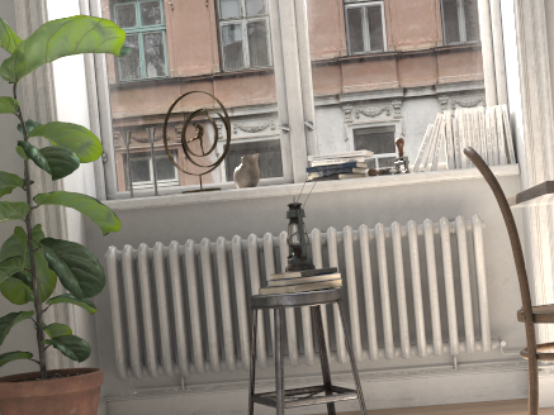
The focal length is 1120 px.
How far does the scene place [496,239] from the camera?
178 inches

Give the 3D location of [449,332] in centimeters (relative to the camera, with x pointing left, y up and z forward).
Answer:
(-67, -49, 435)

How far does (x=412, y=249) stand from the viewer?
14.3 feet

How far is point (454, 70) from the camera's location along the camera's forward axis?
4.79 m

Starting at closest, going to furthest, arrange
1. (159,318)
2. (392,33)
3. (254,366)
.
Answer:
(254,366)
(159,318)
(392,33)

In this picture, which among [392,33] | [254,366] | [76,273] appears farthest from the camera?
[392,33]

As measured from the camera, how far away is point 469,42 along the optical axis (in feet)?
15.7

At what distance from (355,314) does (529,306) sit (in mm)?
1480

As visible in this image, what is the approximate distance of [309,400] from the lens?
3893mm

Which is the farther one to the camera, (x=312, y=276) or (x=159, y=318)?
(x=159, y=318)

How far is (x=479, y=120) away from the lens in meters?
4.53

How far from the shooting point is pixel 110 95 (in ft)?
16.2

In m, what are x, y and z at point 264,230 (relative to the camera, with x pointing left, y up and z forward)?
(0.05, -0.10, 4.62)

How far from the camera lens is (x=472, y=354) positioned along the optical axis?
451cm

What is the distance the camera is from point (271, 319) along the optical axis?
4419 millimetres

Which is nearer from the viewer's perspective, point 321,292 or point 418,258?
point 321,292

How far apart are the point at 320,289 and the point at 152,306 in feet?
2.71

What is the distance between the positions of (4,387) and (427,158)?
189 centimetres

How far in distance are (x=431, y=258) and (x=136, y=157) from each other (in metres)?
1.40

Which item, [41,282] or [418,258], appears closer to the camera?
[41,282]

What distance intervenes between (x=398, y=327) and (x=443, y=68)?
112cm

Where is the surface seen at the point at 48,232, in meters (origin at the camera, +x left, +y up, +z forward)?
(0.89, -0.10, 4.43)

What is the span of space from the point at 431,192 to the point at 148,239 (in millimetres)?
1178
